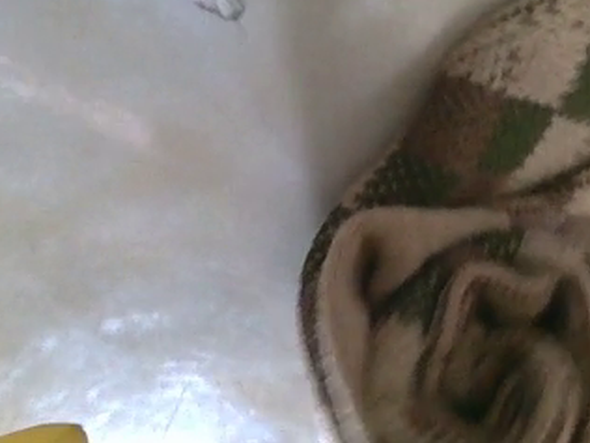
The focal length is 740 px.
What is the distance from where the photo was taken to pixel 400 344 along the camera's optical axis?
0.337 feet

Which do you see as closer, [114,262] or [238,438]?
[114,262]

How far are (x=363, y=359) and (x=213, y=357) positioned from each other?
0.031 metres

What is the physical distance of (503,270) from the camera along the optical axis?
0.106 meters

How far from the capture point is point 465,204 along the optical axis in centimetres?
10.9

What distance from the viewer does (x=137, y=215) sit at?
97 mm

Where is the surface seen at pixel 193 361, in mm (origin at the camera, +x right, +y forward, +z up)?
(-16, 122, -23)

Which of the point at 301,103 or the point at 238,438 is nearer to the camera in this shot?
the point at 301,103

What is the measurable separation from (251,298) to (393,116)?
3.7cm

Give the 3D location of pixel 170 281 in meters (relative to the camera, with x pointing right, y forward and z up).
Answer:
(-0.018, 0.107, -0.008)

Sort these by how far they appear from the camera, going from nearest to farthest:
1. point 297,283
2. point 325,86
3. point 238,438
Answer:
1. point 325,86
2. point 297,283
3. point 238,438

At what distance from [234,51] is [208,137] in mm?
12

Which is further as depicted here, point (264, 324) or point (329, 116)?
point (264, 324)

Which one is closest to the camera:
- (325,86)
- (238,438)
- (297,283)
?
(325,86)

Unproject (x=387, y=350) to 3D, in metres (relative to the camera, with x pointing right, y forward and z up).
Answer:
(0.013, 0.103, -0.018)

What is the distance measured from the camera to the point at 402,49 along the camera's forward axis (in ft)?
0.306

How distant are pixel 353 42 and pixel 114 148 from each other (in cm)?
3.2

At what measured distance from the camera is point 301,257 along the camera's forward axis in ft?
0.374

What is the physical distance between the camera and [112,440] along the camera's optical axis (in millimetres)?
128

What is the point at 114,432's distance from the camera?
5.02 inches

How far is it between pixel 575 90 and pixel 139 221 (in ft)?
0.209

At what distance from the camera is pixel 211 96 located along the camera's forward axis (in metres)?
0.088
